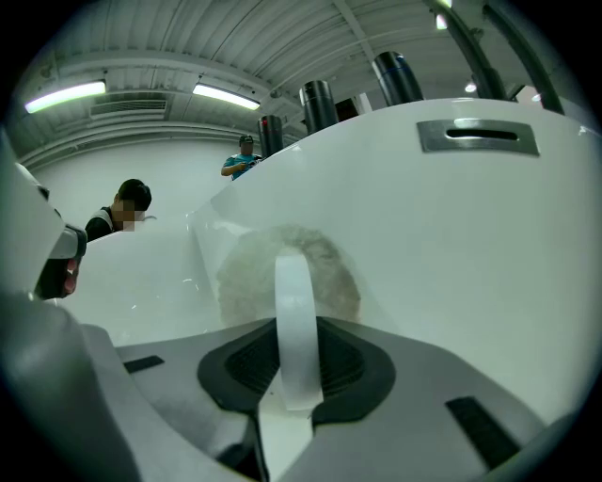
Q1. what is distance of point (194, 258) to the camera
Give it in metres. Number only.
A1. 0.44

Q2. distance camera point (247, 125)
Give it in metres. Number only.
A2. 2.63

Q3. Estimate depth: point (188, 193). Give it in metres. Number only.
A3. 2.17

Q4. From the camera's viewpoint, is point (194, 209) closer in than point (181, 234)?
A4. No

